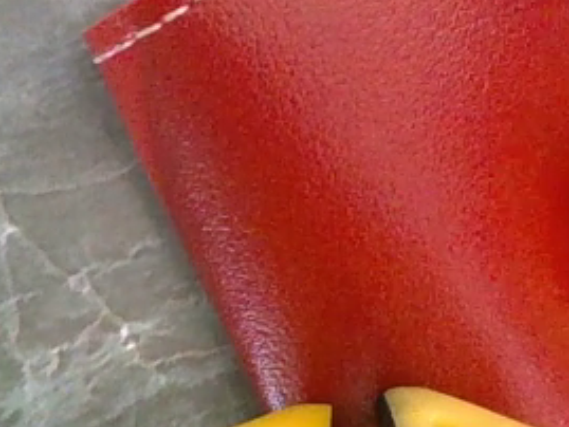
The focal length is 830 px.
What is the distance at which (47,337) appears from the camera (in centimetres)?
9.2

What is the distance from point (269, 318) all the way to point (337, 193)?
1.5 cm

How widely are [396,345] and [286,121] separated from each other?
0.029 m

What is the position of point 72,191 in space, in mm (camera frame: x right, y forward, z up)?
(-22, 91, 3)

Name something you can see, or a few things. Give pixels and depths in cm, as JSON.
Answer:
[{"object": "card holder", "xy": [434, 144], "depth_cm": 9.3}]

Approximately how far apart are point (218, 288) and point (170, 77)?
0.023 meters

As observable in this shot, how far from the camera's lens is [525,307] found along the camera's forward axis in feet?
0.326

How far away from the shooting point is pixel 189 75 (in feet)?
0.280

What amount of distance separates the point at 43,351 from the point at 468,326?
47 mm

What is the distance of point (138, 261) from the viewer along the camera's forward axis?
0.095m

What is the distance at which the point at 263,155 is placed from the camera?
8.9cm

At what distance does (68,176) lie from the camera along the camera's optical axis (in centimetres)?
9.1

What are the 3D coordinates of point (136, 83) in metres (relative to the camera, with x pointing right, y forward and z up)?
(-0.015, 0.085, 0.013)

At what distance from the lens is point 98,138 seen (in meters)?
0.091

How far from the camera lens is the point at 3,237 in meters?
0.089
